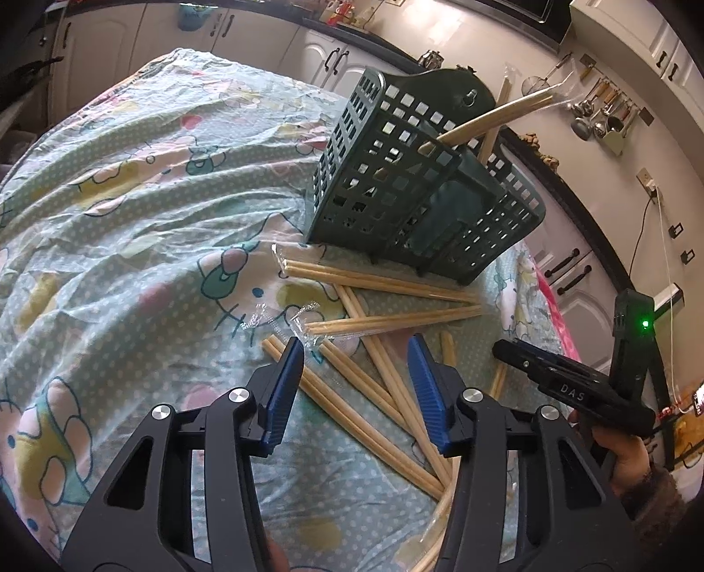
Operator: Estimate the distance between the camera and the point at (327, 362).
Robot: 14.4 cm
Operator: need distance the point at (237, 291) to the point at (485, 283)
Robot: 26.6 cm
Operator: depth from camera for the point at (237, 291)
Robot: 14.0 cm
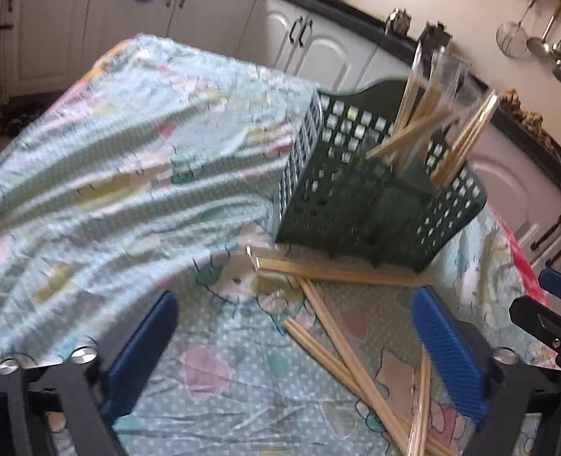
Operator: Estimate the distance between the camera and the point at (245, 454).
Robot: 14.5 cm
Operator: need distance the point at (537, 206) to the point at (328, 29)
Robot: 93.2 cm
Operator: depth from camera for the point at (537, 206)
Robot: 56.2 cm
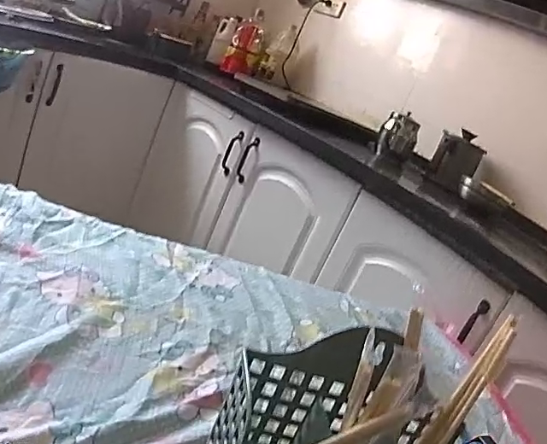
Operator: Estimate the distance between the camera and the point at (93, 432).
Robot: 34.8 cm
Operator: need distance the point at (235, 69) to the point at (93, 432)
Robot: 171.1 cm
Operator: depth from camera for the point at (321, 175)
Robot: 117.7 cm
